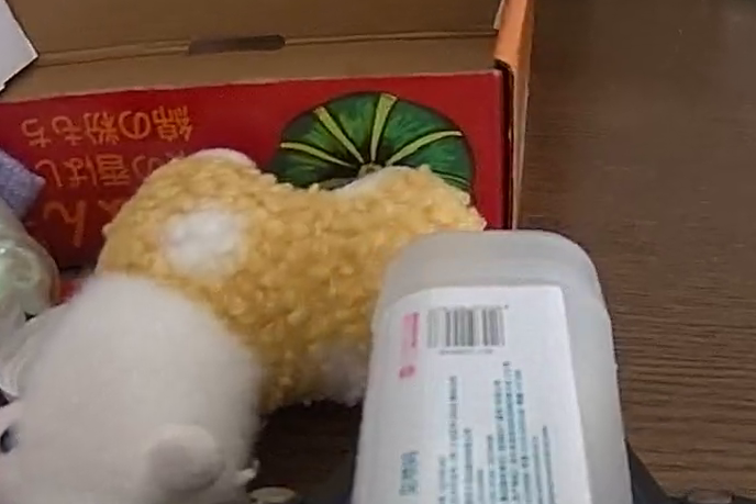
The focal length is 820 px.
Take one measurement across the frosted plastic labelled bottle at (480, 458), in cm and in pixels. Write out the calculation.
True size ~ 3.3 cm
Opposite edges: (357, 458), (626, 458)
Apparent size = 626 - 357 = 269 px
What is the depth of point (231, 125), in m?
0.215
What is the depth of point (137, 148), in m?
0.220
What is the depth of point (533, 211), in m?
0.287
